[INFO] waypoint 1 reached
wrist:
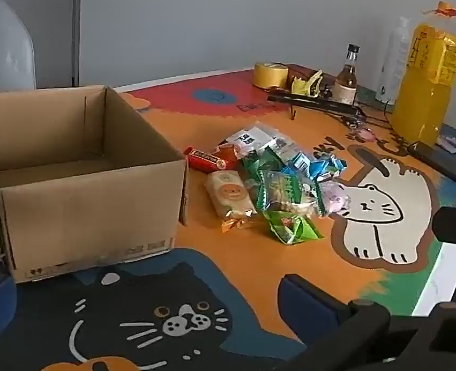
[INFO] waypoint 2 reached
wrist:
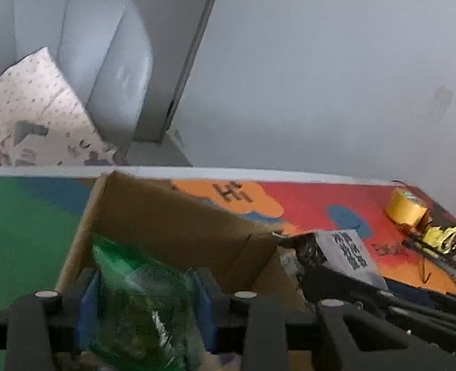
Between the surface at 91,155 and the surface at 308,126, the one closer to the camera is the surface at 91,155.
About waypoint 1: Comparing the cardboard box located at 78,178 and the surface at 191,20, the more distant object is the surface at 191,20.
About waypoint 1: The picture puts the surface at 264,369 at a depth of twenty-eight centimetres.
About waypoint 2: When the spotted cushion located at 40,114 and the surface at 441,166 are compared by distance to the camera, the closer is the spotted cushion located at 40,114.
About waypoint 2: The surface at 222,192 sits fifty-five centimetres from the camera.
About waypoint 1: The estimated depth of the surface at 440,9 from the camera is sixty-six centimetres.
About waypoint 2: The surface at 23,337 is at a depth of seven centimetres.
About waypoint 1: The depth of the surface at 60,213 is twenty-seven centimetres.
